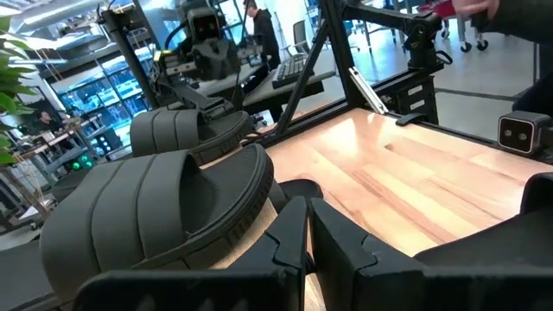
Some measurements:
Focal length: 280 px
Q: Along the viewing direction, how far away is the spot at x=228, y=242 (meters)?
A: About 0.154 meters
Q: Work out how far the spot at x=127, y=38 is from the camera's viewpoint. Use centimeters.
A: About 107.2 centimeters
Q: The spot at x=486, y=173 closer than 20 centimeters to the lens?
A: Nope
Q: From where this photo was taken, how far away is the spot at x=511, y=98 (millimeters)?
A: About 2262 millimeters
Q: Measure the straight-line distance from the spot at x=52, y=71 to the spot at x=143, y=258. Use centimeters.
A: About 524.4 centimeters
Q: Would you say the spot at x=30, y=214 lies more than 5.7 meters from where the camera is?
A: Nope
